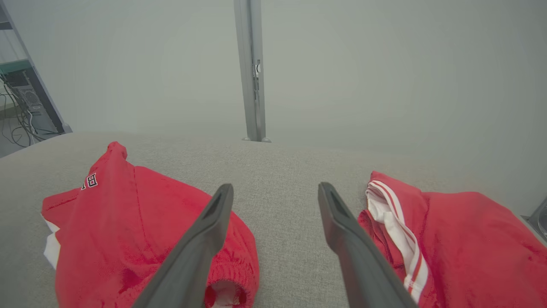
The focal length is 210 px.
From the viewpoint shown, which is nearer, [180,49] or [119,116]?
[180,49]

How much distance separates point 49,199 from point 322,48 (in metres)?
0.661

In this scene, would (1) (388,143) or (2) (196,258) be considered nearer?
(2) (196,258)

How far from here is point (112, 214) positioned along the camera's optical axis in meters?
0.181

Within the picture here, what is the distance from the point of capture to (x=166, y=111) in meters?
0.819

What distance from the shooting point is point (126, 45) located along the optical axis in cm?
71.2

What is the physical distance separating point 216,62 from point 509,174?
97.5 cm

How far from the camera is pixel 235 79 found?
68.7cm

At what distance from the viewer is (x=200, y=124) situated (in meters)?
0.810

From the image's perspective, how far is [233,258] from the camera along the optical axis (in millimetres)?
160

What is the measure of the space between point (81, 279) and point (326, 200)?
0.623 feet

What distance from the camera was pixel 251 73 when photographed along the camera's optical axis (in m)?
0.671

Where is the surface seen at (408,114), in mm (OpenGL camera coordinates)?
(398, 165, -612)

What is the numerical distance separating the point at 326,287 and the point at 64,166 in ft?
1.646

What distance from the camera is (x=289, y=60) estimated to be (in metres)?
0.625

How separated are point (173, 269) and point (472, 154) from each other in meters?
0.842

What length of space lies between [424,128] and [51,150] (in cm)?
97.6

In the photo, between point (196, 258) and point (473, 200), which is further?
point (473, 200)

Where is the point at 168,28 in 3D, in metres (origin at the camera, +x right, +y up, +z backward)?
(-0.330, 0.448, -0.650)

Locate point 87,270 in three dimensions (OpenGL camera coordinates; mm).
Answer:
(-141, -76, -155)

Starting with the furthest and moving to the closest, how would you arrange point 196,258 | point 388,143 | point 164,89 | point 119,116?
point 119,116
point 164,89
point 388,143
point 196,258

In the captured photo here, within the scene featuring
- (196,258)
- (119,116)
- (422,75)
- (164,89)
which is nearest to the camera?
(196,258)

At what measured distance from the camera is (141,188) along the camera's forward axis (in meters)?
0.221
